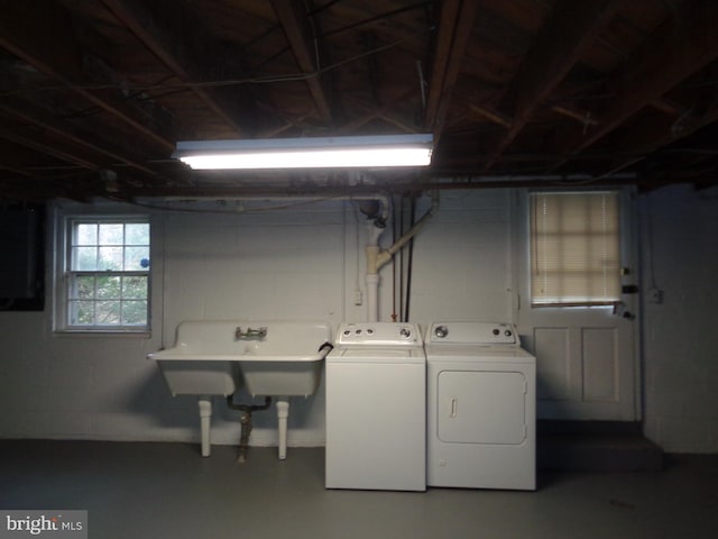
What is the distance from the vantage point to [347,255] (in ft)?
10.6

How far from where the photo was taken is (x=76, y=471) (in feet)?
9.12

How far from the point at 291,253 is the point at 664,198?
118 inches

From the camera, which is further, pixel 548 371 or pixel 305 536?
pixel 548 371

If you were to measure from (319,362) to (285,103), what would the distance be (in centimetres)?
174

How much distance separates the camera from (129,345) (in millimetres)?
3281

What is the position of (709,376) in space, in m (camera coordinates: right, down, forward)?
(2.71, 0.83, 3.01)

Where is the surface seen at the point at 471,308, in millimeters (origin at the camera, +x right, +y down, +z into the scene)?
(906, 311, 3133)

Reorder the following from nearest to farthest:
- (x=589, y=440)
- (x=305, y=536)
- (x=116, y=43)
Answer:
(x=116, y=43) < (x=305, y=536) < (x=589, y=440)

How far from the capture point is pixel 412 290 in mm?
3178

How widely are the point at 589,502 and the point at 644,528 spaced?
11.2 inches

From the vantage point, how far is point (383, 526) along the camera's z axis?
2162 millimetres

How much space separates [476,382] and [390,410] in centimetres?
57

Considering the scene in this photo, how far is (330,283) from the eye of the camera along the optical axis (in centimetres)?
322

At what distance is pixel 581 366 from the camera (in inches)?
120

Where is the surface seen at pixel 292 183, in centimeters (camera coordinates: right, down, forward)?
(-51, -66, 301)

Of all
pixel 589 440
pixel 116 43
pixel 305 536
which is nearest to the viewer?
pixel 116 43

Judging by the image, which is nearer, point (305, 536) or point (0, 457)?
point (305, 536)

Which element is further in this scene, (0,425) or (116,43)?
(0,425)

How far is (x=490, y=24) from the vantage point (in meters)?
1.50

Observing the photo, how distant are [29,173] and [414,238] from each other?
9.16 ft

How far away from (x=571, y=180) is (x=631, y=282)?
3.08 ft

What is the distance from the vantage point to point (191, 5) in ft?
4.72
